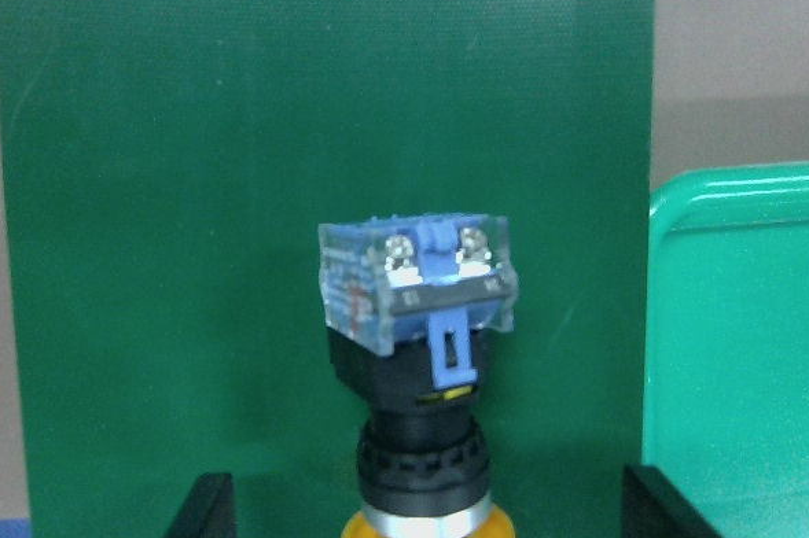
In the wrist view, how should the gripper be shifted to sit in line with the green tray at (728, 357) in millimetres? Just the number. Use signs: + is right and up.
[119, 10]
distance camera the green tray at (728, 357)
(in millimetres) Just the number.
238
